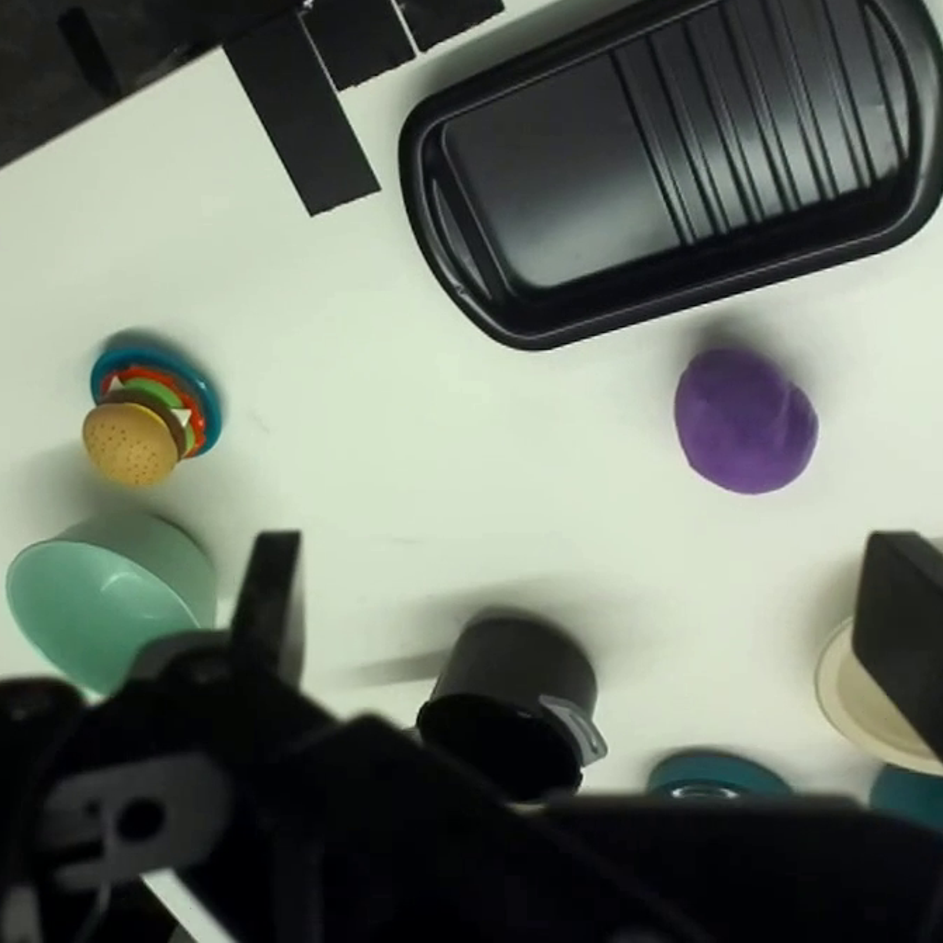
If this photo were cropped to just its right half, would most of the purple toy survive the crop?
Yes
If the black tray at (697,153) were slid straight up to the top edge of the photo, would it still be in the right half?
Yes
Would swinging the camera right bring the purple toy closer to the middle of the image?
Yes
